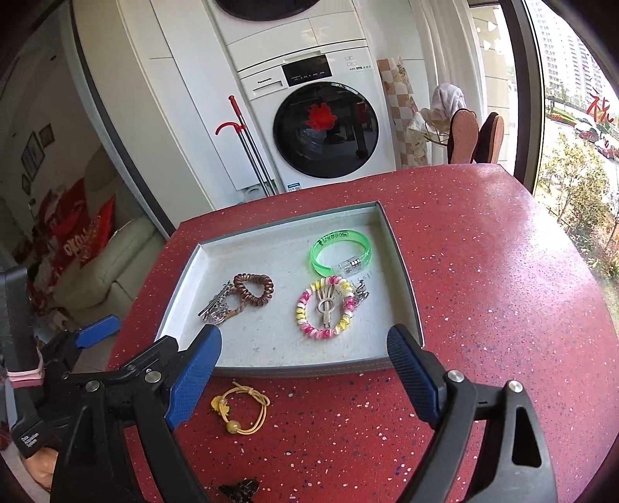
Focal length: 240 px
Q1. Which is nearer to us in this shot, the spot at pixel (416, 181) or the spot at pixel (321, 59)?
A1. The spot at pixel (416, 181) is in front.

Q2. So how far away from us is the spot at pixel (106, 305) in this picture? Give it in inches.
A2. About 33.3 inches.

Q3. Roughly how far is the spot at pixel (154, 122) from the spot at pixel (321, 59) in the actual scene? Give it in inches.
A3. They're about 29.2 inches apart.

